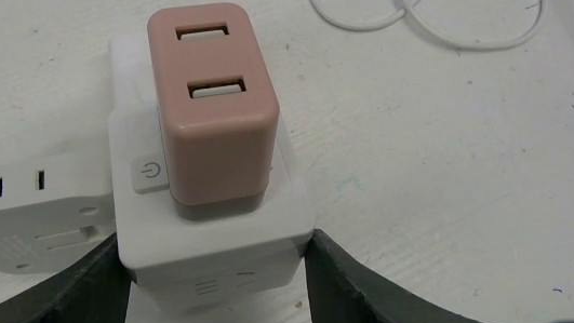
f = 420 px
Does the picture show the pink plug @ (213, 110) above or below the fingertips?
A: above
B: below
A

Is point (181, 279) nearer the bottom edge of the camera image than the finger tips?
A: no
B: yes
B

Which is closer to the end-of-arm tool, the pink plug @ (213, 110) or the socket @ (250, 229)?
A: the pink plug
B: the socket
B

